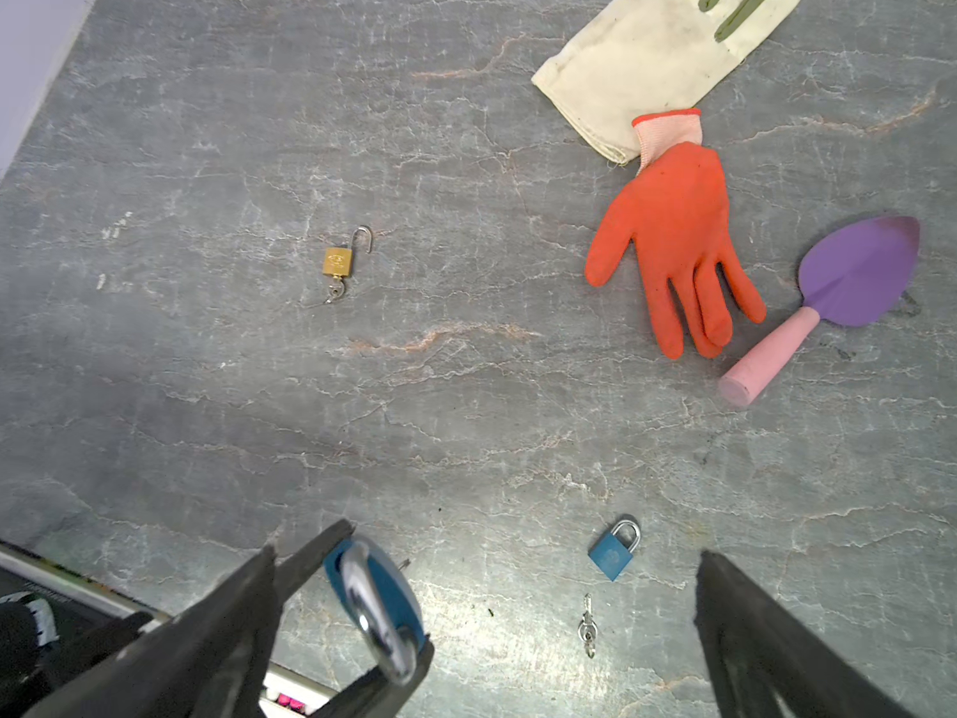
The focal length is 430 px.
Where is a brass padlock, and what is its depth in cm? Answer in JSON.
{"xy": [336, 265], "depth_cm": 39.8}
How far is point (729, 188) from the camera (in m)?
0.39
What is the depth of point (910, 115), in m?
0.39
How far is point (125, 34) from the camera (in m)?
0.49
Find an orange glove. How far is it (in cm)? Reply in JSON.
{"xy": [669, 212], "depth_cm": 36.5}
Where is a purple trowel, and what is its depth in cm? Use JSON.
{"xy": [856, 268], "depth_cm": 35.4}
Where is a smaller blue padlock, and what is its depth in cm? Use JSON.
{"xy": [614, 553], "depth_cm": 32.8}
